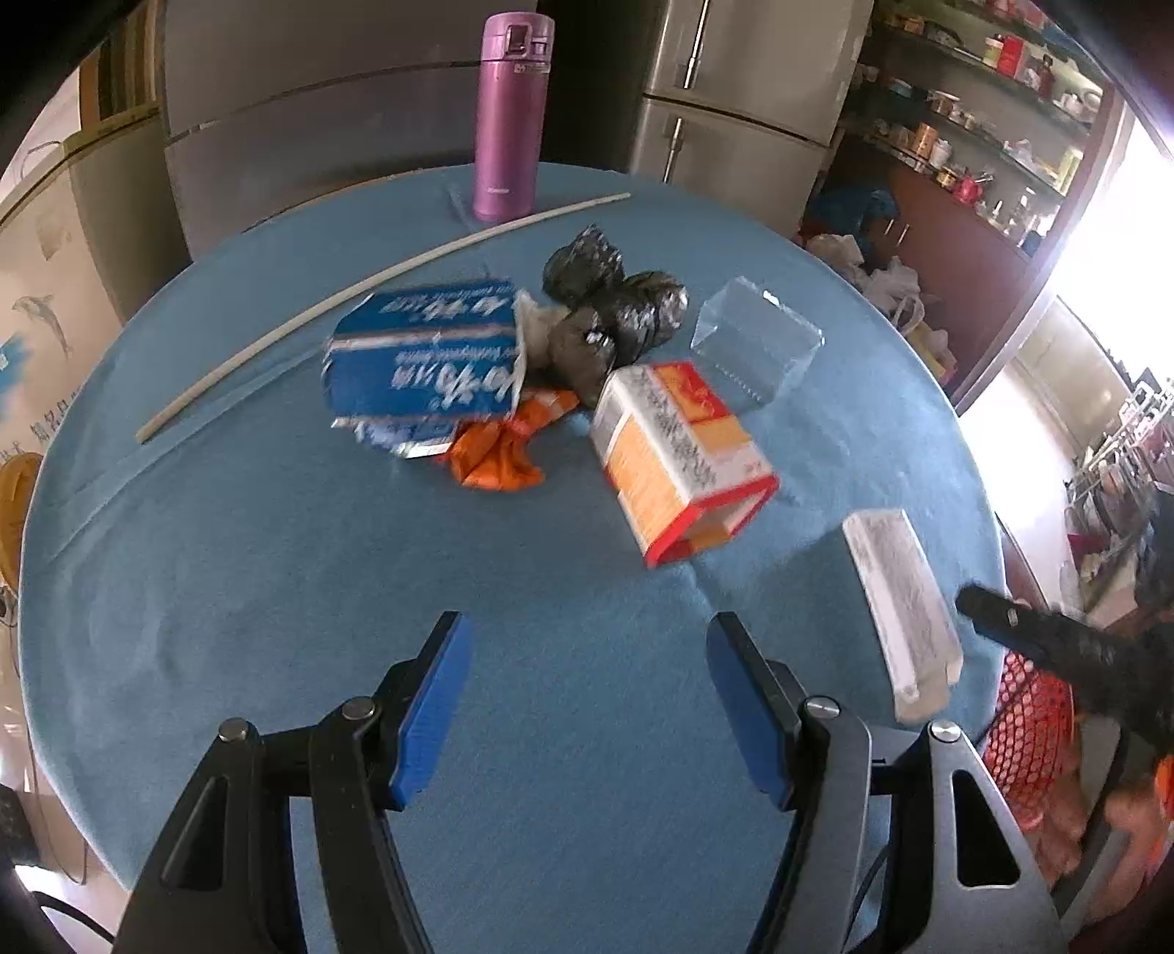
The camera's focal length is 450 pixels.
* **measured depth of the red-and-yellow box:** 17.7 cm
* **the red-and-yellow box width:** 6.7 cm
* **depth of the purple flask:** 36.7 cm
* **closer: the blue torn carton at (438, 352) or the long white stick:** The blue torn carton
